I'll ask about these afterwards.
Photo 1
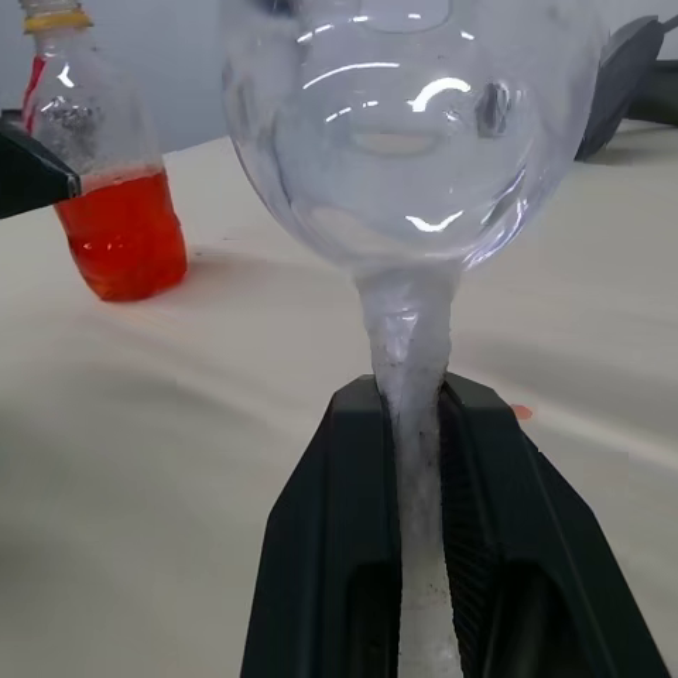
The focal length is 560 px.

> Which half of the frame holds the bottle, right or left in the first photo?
Left.
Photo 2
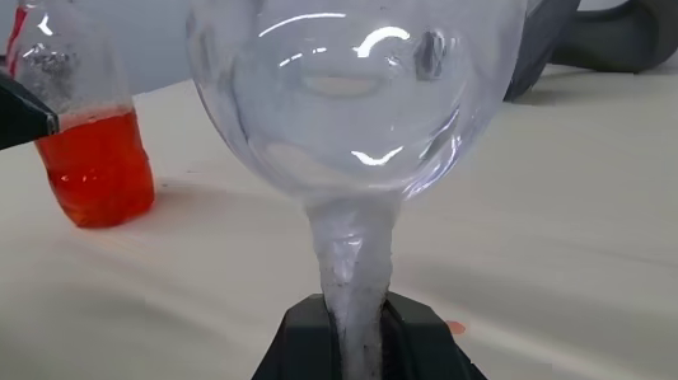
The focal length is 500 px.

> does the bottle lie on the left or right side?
Left.
